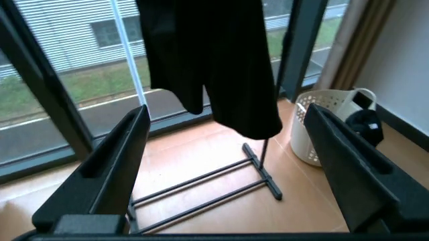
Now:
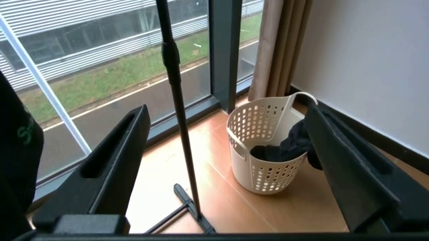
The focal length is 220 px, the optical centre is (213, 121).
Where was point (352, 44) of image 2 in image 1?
out of view
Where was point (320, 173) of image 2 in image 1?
hidden
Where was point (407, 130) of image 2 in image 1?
out of view
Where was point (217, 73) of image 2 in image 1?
[288, 68]
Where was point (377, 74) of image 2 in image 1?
out of view
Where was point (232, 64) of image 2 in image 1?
[307, 63]
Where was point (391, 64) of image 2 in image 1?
out of view
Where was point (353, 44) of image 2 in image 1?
out of view
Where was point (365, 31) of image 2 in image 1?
out of view
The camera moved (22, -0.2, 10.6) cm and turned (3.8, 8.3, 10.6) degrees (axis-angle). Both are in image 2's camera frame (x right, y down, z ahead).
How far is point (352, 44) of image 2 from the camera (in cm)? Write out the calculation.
Same point in image 1: out of view, so can't triangulate
Depth ≈ 122.1 cm
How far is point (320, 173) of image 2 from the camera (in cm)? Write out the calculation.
Same point in image 1: hidden, so can't triangulate
Depth ≈ 121.8 cm
